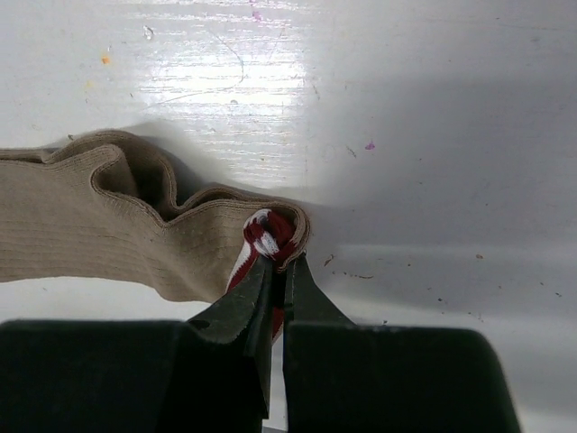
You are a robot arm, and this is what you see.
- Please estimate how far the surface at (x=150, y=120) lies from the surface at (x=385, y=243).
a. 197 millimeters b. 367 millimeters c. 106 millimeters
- c.
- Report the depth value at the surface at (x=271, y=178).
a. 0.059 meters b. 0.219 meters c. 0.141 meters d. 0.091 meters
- c.
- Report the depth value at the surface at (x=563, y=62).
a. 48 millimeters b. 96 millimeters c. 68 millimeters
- b.
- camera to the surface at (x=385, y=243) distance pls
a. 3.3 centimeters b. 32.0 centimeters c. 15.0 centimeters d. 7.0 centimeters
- c.
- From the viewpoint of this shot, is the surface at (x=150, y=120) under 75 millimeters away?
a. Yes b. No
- b.
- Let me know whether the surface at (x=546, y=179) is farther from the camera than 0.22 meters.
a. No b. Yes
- a.
